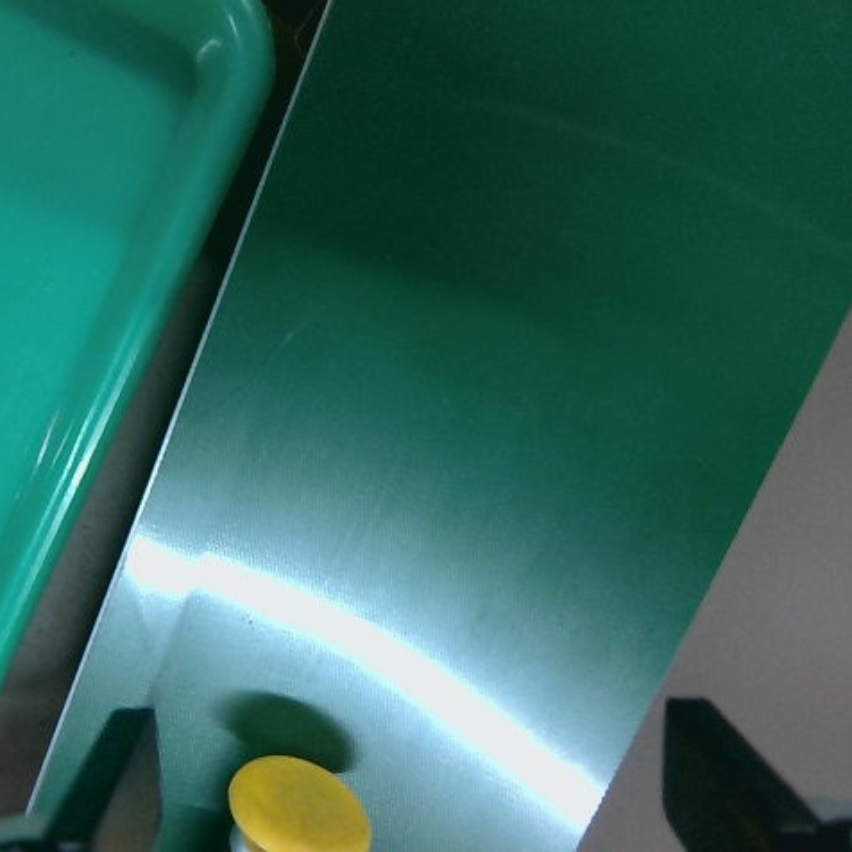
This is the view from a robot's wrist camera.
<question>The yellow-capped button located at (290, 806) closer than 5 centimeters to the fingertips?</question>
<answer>nope</answer>
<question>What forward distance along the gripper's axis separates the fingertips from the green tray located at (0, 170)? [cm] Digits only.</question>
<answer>10.0</answer>
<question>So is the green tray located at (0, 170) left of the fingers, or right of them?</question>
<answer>left</answer>
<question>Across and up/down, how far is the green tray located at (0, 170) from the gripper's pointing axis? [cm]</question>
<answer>left 11.4, up 12.2</answer>
